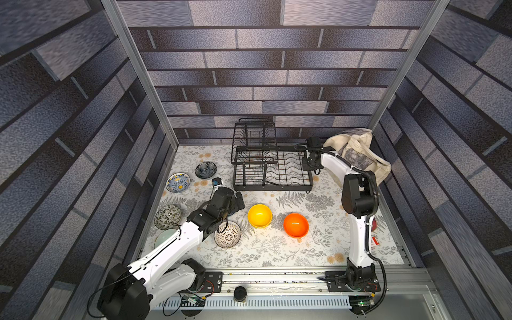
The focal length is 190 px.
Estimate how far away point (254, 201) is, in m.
0.983
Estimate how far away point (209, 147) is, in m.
1.228
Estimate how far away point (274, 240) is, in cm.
86.1
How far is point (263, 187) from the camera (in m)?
0.966
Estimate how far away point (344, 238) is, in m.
0.866
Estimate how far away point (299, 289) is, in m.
0.742
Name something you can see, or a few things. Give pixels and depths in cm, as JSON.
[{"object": "yellow plastic bowl", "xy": [259, 216], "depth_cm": 89.9}, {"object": "black speckled ceramic bowl", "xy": [170, 216], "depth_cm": 92.1}, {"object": "dark grey-blue ceramic bowl", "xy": [204, 170], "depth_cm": 108.2}, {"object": "blue yellow patterned bowl", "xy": [178, 182], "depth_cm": 104.0}]
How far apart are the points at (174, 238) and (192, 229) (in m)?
0.052
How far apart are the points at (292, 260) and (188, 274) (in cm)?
41.7
